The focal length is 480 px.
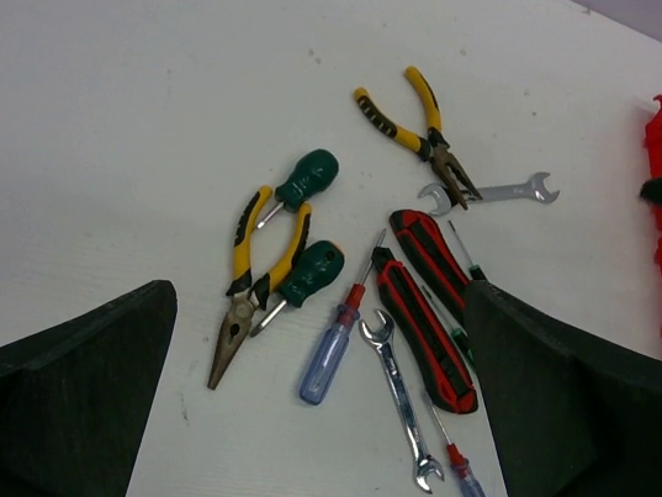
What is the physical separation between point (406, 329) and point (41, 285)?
0.28 m

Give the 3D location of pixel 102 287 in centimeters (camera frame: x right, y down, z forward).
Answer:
(-16.5, 2.8, 34.9)

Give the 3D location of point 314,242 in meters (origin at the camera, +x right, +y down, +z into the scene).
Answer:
(-0.014, -0.005, 0.410)

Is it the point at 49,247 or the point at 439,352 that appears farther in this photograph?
the point at 439,352

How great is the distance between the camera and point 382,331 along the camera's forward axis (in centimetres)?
40.6

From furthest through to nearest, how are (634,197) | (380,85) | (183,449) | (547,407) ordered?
(634,197) > (380,85) > (183,449) > (547,407)

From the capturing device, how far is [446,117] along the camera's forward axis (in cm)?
49.6

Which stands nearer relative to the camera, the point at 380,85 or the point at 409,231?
the point at 409,231

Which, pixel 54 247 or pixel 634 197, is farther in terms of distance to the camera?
pixel 634 197

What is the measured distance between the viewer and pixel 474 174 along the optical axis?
487 mm

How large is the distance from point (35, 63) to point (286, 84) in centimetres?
20.5

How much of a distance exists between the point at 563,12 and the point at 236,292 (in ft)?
1.84

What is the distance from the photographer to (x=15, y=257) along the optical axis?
1.105 feet

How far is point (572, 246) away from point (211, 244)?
0.37m

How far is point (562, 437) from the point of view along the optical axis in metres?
0.09

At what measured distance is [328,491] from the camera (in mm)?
360

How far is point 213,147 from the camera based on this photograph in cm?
40.5

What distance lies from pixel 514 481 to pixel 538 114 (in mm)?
515

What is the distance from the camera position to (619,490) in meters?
0.07

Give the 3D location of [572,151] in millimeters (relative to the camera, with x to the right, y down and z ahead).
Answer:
(277, -112, 543)

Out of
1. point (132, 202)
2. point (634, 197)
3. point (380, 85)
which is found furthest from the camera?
point (634, 197)

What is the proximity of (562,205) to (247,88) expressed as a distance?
350 mm

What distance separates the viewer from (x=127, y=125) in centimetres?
38.7
